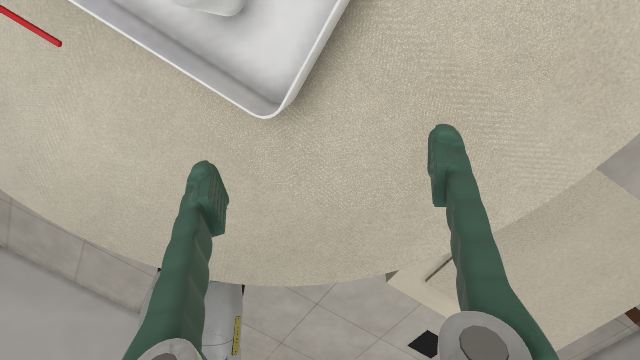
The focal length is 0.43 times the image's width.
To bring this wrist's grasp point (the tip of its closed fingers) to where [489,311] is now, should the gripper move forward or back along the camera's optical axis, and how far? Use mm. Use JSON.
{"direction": "back", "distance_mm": 105}

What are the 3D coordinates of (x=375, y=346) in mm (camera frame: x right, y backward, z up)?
(344, -1769, -1032)

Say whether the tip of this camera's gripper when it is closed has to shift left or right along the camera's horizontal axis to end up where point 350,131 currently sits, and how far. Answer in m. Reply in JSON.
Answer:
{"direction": "right", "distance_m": 0.047}

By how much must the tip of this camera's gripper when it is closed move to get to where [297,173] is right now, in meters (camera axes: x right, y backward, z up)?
(-0.040, -0.318, 0.003)

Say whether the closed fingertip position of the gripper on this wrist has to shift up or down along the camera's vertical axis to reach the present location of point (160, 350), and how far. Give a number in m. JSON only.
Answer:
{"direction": "down", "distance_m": 0.053}

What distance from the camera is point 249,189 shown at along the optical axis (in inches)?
20.50

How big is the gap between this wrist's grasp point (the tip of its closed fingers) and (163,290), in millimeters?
107

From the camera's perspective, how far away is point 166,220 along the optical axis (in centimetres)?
57.6

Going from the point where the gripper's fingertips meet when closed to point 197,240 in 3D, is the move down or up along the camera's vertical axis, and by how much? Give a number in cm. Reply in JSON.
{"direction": "down", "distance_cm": 3.5}

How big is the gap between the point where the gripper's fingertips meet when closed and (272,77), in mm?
299

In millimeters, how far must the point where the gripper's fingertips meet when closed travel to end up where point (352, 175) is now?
312

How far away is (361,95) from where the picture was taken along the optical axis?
1.401ft

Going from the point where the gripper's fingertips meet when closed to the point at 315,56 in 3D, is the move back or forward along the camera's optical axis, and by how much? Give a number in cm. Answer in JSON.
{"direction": "forward", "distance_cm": 19.6}

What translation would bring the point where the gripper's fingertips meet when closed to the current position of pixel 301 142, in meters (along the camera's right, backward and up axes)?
(-0.032, -0.294, 0.053)

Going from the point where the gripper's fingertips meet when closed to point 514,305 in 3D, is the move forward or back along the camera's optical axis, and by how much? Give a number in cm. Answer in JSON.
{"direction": "back", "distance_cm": 10.5}

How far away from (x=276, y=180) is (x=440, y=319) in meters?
1.55

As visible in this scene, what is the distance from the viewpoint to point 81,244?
1705mm

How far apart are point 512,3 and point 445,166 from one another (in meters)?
0.36

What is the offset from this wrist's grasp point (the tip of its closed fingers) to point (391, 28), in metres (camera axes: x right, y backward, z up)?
(0.095, -0.209, 0.196)

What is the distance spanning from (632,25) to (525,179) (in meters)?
0.22
